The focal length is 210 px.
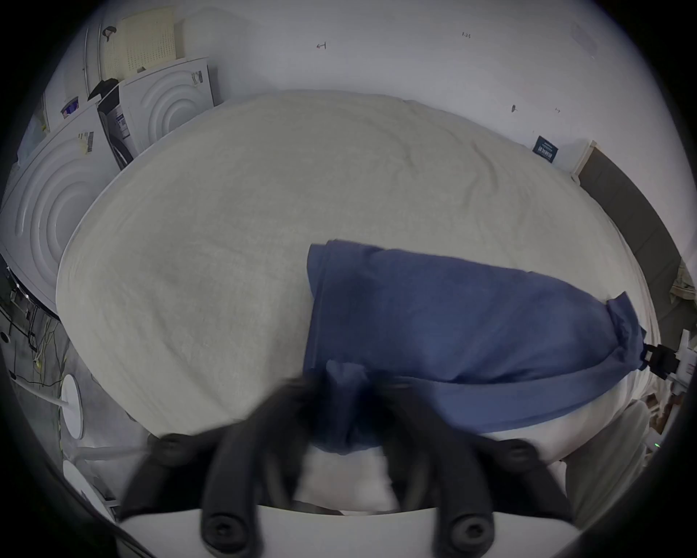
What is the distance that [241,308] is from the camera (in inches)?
5.71

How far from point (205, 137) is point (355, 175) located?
0.422 m

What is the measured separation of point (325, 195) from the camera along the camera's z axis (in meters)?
0.216

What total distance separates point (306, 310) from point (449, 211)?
19.9cm

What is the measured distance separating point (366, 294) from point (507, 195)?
0.337 metres

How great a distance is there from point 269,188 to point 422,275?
197mm

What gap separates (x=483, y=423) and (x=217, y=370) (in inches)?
7.39

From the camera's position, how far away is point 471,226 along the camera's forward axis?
0.695 ft

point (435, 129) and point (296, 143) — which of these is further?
point (435, 129)

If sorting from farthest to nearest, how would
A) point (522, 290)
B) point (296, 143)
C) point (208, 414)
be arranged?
point (296, 143) → point (522, 290) → point (208, 414)

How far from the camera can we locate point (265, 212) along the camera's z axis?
198 millimetres

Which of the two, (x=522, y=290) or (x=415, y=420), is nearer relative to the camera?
(x=415, y=420)

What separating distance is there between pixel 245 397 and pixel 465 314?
6.39 inches

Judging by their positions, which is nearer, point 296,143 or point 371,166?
point 371,166

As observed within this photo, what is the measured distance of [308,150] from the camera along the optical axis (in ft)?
0.896

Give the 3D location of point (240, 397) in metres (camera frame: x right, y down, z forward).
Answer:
(-0.073, 0.079, 0.113)

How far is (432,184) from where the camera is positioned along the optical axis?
0.249 m

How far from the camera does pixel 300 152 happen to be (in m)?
0.269

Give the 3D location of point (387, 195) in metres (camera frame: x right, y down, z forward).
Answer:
(0.045, -0.098, 0.224)

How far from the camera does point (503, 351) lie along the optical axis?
0.391 feet

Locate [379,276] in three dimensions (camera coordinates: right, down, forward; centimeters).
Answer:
(2.1, -0.3, 14.4)

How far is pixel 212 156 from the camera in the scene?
27.3 cm

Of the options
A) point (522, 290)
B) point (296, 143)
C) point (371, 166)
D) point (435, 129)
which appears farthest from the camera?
point (435, 129)
